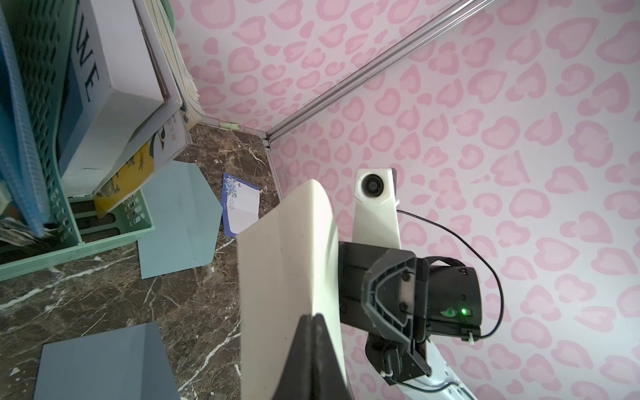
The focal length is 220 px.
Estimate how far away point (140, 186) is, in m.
0.29
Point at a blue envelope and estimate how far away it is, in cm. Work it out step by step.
Position in the image: (185, 209)
Opposite edges: (176, 271), (185, 163)
Span in the image = sqrt((185 - 176)**2 + (271 - 163)**2) = 108 px
True span ~ 21.9 cm
Distance from the camera = focal length * true span / span in the image = 220 * 21.9 / 108 = 44.6 cm
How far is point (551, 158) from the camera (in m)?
0.49
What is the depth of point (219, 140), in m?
0.61
